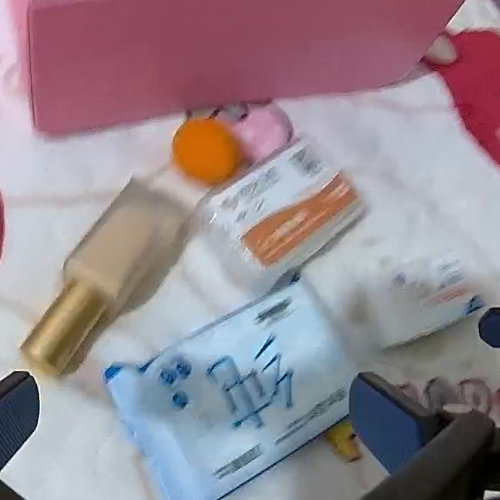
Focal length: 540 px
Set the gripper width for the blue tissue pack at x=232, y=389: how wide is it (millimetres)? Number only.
77
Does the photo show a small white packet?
yep
